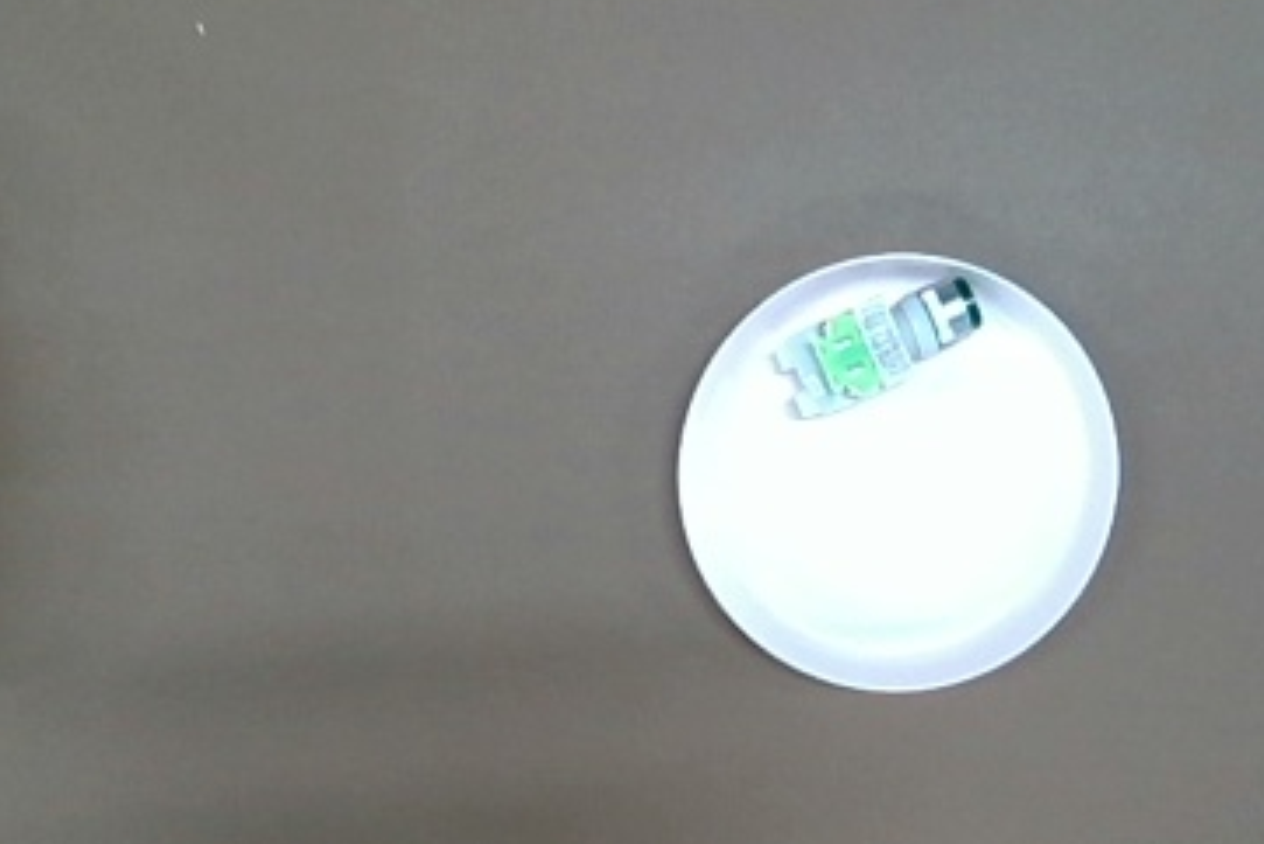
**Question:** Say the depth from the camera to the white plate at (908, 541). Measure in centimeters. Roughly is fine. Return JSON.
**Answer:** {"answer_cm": 59}

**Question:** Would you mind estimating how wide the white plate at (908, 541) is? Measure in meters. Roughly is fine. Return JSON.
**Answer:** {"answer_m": 0.18}

